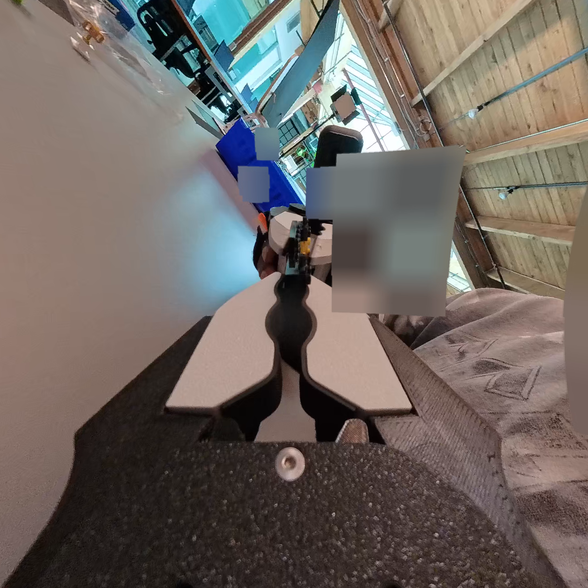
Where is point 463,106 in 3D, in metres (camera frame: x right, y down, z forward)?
(2.509, -2.782, 3.659)

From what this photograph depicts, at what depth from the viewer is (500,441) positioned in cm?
17.9

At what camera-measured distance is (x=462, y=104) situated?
365.5cm

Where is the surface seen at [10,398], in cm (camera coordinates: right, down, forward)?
(-10.6, 3.9, 9.2)

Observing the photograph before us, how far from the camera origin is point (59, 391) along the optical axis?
0.105 metres

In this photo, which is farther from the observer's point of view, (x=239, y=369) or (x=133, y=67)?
(x=133, y=67)

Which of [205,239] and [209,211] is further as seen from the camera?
[209,211]

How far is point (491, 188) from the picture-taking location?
406.9 centimetres

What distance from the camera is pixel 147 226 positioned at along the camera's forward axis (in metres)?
0.218

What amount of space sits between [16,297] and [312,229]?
0.206 meters

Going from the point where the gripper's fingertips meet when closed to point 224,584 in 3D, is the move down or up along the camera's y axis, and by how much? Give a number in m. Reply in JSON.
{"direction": "down", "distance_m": 0.051}

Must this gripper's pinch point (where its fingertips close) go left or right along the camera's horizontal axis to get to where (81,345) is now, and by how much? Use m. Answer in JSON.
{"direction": "left", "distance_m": 0.104}

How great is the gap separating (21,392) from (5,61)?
0.244m

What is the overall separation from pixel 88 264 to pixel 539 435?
33.8 cm

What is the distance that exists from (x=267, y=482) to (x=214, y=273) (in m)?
0.253

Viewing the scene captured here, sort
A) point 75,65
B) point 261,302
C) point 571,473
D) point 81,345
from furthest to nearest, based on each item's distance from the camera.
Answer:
point 75,65 → point 571,473 → point 81,345 → point 261,302

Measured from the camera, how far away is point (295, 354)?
312 mm

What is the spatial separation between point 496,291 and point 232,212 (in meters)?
0.455

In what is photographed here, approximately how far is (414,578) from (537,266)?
5.675 m

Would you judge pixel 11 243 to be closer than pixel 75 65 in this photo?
Yes

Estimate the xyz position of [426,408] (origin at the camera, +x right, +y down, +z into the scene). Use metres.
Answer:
(0.034, 0.030, 0.064)

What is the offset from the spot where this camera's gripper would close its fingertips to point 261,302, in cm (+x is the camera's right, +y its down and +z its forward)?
(-1.2, 1.3, -4.2)

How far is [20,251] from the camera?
0.121 meters

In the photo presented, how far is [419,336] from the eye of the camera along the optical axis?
385 mm

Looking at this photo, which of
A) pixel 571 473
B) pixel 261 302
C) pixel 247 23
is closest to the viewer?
pixel 261 302

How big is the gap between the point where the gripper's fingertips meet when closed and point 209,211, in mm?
277

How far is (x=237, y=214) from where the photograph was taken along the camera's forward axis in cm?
48.6
